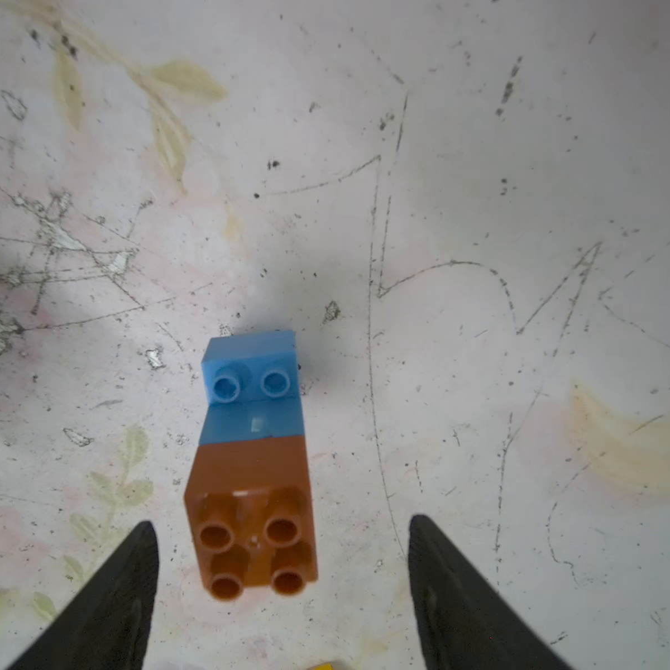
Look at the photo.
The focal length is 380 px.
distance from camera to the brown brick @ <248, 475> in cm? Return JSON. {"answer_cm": 9.6}
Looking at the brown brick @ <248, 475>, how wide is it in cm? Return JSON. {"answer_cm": 2.9}
